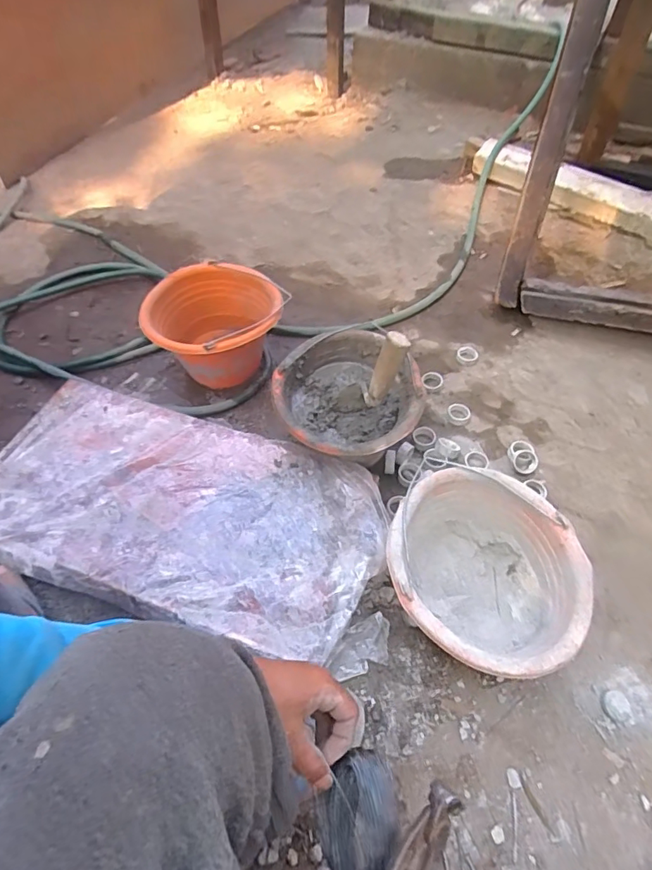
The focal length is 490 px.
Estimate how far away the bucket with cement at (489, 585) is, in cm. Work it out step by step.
Opposite edges: (489, 468), (491, 676)
Actual span ~ 28.6 cm
Span in pixels = sqrt((491 - 489)**2 + (676 - 468)**2) = 208 px
Distance = focal length * actual span / span in pixels = 490 * 28.6 / 208 = 67.4 cm
